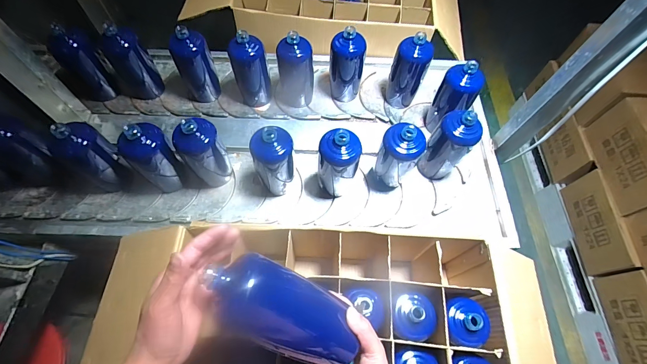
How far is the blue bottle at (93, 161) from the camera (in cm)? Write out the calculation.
Opposite edges: (50, 126), (127, 179)
True size ≈ 18.9 cm
Apparent size = √((127 - 50)² + (179 - 126)²) = 93 px
Focal length ≈ 310 px
Depth = focal length · true size / apparent size = 310 · 18.9 / 93 = 63.0 cm
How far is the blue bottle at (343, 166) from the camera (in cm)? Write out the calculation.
Opposite edges: (348, 129), (329, 194)
True size ≈ 13.9 cm
Apparent size = √((348 - 329)² + (194 - 129)²) = 68 px
Depth = focal length · true size / apparent size = 310 · 13.9 / 68 = 63.4 cm
